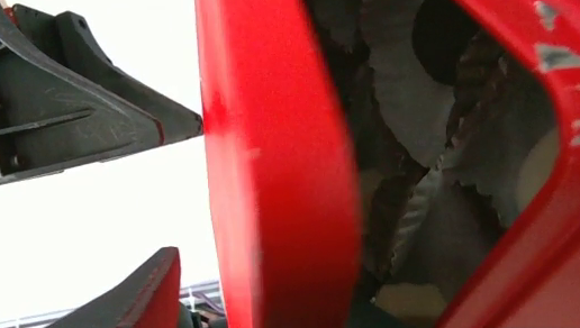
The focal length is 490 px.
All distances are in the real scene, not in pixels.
The distance from point [179, 167] to point [139, 180] is 5.7 centimeters.
The depth of point [152, 172] is 66.4 centimeters.
The distance separating point [152, 172] and point [561, 283] is roughly 63.0 centimeters.
Point [179, 167] lies at roughly 67.6 centimeters from the camera.
The depth of point [529, 288] is 7.8 centimeters.
The picture puts point [55, 212] at a depth of 64.4 centimeters.
